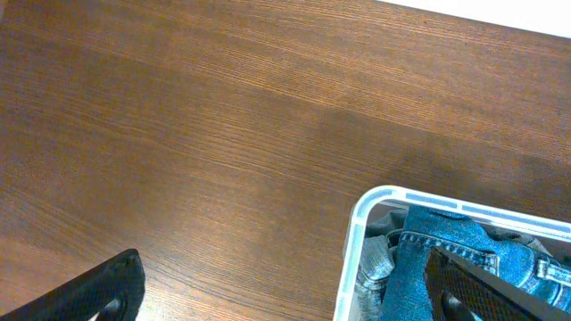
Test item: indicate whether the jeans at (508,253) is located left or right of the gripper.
right

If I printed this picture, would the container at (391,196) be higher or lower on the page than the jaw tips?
higher

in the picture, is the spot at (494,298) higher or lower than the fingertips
lower

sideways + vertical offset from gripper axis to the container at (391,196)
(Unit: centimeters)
right: 8.0cm / down: 4.9cm

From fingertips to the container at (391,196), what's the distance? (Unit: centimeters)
14.9cm

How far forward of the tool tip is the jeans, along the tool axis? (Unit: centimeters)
10.1cm

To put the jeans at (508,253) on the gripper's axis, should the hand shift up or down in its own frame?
down

